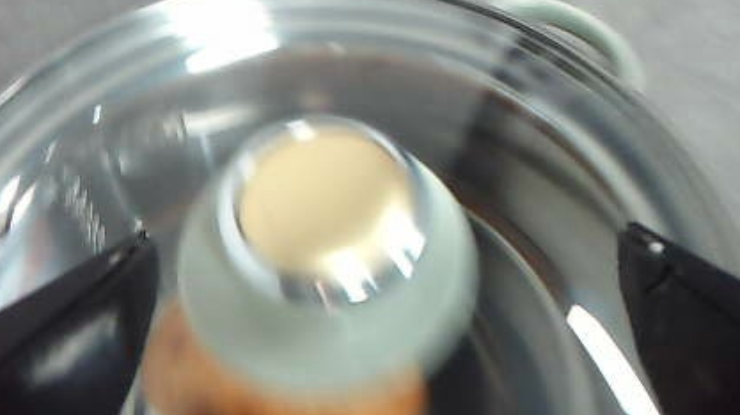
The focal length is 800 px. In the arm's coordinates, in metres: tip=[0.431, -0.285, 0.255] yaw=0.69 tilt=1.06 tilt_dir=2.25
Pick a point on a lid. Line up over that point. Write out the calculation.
Lid: pixel (114, 142)
Where the gripper would land: (386, 395)
Offset right in the picture: about -0.088 m
Offset up in the picture: about 0.091 m
Picture right, in the arm's axes = (cos(yaw), sin(yaw)) = (cos(0.69), sin(0.69)) = (0.771, 0.637)
Picture up, in the arm's axes = (-sin(yaw), cos(yaw)) = (-0.637, 0.771)
Move = offset right * picture right + offset up * picture up = -0.088 * (0.771, 0.637) + 0.091 * (-0.637, 0.771) = (-0.126, 0.014) m
Goal = tip + move = (0.431, -0.285) + (-0.126, 0.014) = (0.305, -0.271) m
Distance to move = sqrt((-0.126)^2 + 0.014^2) = 0.127 m
Lined up before the move (within 0.02 m)? 0.127 >= 0.02, so no
